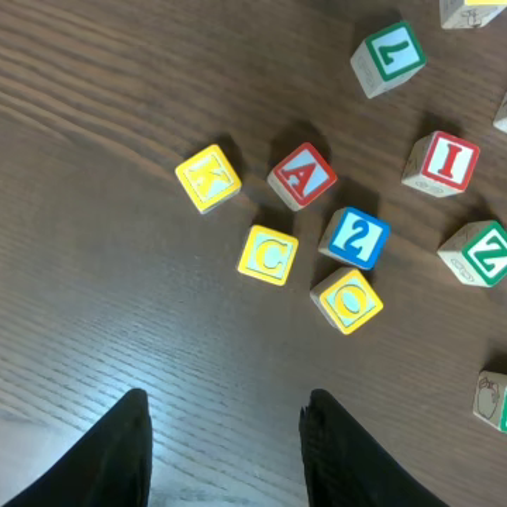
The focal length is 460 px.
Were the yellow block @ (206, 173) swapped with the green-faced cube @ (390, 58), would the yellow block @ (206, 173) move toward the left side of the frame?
no

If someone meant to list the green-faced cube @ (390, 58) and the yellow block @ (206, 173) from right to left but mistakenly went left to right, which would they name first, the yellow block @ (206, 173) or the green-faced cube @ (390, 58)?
the yellow block

